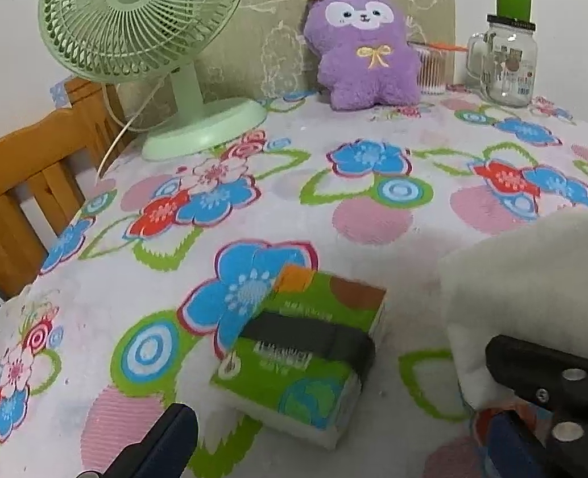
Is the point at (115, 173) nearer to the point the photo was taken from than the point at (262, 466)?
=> No
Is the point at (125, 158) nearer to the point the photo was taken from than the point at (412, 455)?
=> No
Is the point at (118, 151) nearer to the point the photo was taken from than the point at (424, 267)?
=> No
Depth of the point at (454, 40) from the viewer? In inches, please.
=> 19.3
